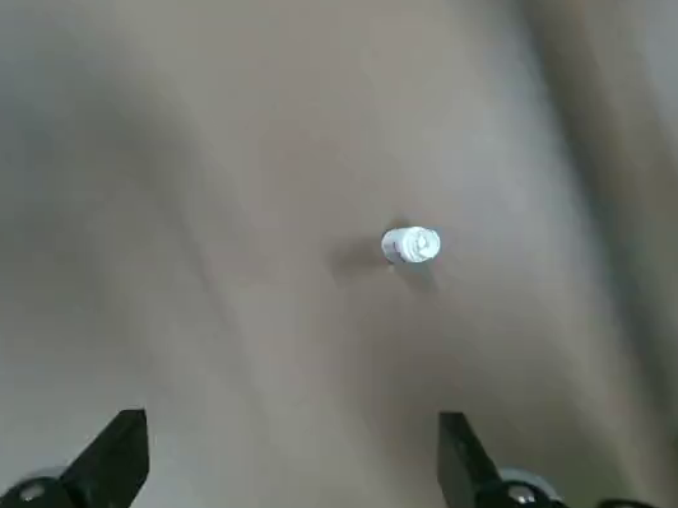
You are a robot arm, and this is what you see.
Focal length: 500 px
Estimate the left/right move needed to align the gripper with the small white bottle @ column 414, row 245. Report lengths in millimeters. Roughly 87 mm to the right.
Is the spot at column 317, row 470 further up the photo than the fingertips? No.
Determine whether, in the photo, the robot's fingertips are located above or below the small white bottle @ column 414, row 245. In the photo, the robot's fingertips are below the small white bottle @ column 414, row 245.
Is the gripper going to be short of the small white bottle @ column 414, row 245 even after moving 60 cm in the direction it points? No
